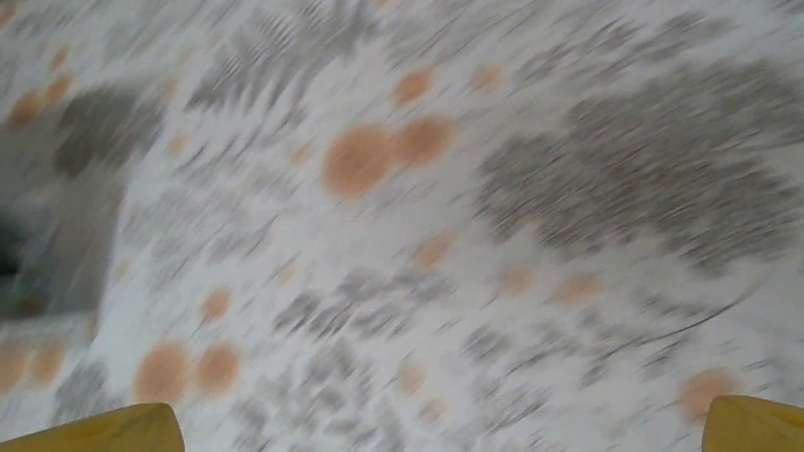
In the pointing direction, the distance still to close between the jaws and the wallpaper at 496,186 is 0.18 metres.
Centering the tool tip on the wallpaper at 496,186 calls for a sideways translation of 0.03 metres right.
